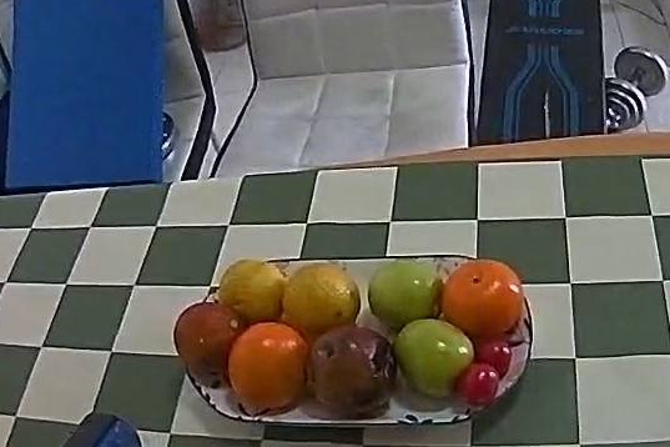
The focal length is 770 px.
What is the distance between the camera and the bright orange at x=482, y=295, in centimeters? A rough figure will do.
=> 56 centimeters.
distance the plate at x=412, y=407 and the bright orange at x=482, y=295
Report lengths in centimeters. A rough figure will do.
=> 10 centimeters.
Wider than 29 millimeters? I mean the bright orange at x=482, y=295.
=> Yes.
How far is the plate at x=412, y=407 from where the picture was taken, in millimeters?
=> 552 millimeters.
